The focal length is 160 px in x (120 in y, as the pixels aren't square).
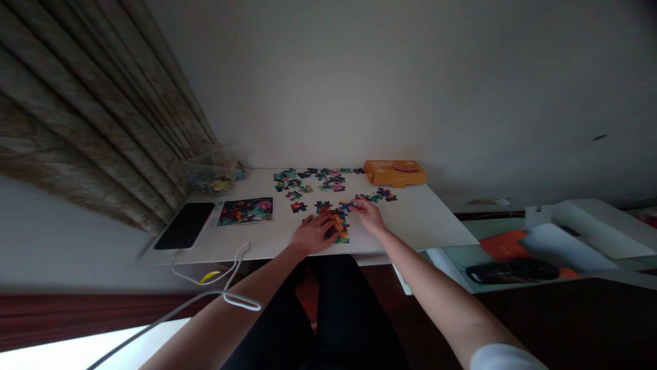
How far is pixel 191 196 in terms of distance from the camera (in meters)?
0.54

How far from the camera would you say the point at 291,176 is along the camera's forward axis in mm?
658

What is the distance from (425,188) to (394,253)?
0.43 m

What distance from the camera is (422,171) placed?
0.66m

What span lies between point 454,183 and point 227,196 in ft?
4.68

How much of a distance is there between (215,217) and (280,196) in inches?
8.13

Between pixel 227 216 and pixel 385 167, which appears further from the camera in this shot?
pixel 385 167

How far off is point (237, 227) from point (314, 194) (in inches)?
10.76

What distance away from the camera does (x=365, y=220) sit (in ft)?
1.45

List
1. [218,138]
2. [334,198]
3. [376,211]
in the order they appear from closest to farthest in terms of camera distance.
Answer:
[376,211]
[334,198]
[218,138]

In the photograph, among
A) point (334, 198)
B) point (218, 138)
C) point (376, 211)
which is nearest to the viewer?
point (376, 211)

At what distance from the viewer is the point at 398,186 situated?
2.156ft

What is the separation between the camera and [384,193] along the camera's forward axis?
24.14 inches

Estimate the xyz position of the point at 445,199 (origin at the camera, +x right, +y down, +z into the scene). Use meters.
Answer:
(0.878, 0.138, 1.169)

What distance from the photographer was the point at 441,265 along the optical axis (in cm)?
67.1

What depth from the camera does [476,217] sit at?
115.8cm

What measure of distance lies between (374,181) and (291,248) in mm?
432

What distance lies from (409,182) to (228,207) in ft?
2.25

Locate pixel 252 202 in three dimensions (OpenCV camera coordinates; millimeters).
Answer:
(-245, 76, 536)

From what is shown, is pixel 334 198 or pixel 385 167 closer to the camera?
pixel 334 198

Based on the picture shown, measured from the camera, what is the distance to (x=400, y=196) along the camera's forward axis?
0.61m

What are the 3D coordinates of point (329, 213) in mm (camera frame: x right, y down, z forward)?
(11, 119, 517)
